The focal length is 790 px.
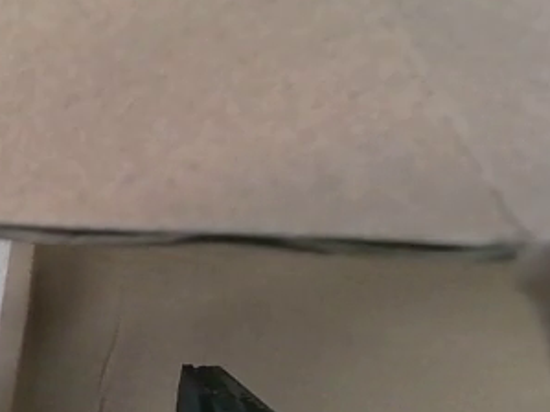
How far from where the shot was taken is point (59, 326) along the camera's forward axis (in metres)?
0.203

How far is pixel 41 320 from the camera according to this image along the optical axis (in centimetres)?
20.2

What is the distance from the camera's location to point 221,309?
8.57 inches

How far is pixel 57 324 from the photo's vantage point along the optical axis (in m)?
0.203

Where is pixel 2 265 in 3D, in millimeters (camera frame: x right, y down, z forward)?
(-73, 16, 203)

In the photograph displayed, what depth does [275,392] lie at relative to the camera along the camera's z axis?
21.8 cm

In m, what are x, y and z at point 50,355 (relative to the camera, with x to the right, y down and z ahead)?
(-0.059, 0.040, 0.201)

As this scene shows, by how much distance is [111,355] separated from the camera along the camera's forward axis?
206 millimetres

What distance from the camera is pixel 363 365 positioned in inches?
8.95

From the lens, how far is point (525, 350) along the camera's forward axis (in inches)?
9.62

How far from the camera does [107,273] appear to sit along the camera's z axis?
0.210 meters

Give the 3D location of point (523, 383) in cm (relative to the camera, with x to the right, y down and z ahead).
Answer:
(6.8, 5.1, 24.3)
